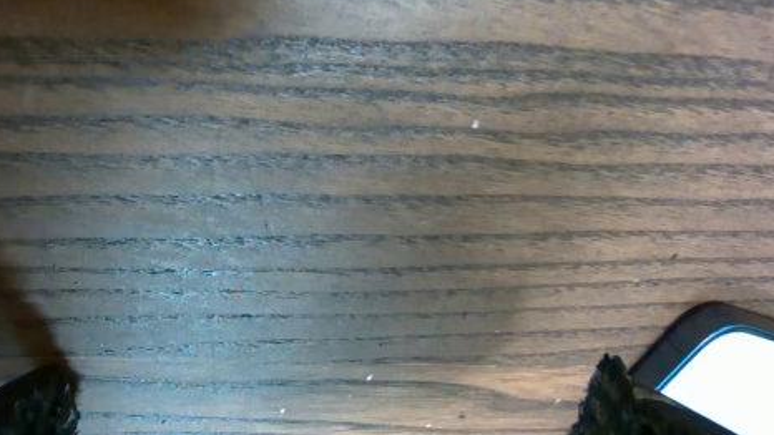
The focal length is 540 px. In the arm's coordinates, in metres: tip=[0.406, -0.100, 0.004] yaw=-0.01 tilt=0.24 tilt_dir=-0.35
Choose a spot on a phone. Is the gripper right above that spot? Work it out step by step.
Phone: pixel (764, 377)
Where the gripper would land: (318, 348)
Gap right in the picture ≈ 0.113 m
Gap up in the picture ≈ -0.027 m
Picture right, in the arm's axes = (cos(yaw), sin(yaw)) = (cos(-0.01), sin(-0.01)) = (1.000, -0.010)
Picture up, in the arm's axes = (-sin(yaw), cos(yaw)) = (0.010, 1.000)
Move = gap right · picture right + gap up · picture up = 0.113 · (1.000, -0.010) + (-0.027) · (0.010, 1.000) = (0.113, -0.028) m
New position = tip + move = (0.406, -0.100) + (0.113, -0.028) = (0.519, -0.128) m
Distance to move = √(0.113² + (-0.028)²) = 0.116 m
Lined up (within 0.02 m)? 0.116 ≥ 0.02, so no
